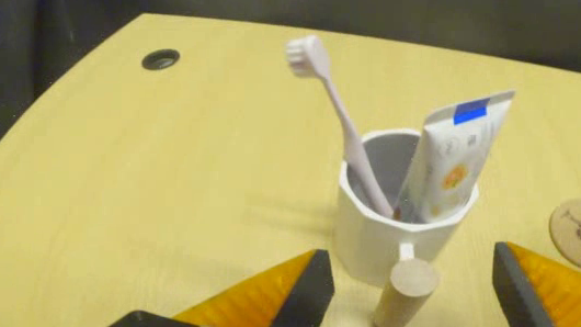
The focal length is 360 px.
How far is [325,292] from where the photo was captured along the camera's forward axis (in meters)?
0.150

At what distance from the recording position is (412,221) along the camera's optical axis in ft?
0.633

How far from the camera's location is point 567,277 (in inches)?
3.68

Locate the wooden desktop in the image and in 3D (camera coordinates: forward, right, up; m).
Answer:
(139,180), at (0.343, -0.158, -0.026)

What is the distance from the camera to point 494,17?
1.571 feet

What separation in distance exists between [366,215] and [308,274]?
6.6cm

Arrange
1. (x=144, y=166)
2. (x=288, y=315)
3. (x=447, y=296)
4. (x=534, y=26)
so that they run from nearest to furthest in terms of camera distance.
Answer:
(x=288, y=315), (x=447, y=296), (x=144, y=166), (x=534, y=26)

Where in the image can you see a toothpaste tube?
(456,157)

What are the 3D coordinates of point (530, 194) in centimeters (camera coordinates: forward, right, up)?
(30.0, 23.9, -4.7)

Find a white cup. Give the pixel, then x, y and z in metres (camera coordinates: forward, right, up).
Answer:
[385, 234], at (0.194, 0.052, -0.047)

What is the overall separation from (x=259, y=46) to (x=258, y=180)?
0.931 ft

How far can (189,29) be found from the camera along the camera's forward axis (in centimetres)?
57.0

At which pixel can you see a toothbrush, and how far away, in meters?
(357,154), 0.192 meters

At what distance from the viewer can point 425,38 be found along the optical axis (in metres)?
0.551

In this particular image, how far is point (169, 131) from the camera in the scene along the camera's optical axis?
39.2 cm

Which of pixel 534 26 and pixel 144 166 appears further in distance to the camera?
pixel 534 26

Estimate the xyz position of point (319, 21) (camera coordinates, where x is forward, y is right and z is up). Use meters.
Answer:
(0.582, 0.041, 0.285)

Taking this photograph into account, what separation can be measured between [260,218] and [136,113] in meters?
0.230

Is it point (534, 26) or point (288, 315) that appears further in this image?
point (534, 26)

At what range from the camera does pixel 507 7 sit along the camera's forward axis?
1.501ft

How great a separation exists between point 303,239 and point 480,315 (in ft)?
0.528
